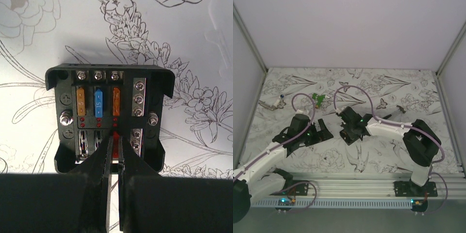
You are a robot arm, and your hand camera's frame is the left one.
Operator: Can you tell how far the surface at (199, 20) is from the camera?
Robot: 14.9 cm.
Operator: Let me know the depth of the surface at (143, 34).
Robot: 15.1 cm.
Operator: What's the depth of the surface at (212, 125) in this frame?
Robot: 18.3 cm.
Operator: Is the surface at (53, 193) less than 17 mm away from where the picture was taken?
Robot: Nope.
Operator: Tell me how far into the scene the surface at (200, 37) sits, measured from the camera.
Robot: 15.4 cm.
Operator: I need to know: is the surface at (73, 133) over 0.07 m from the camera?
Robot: Yep.
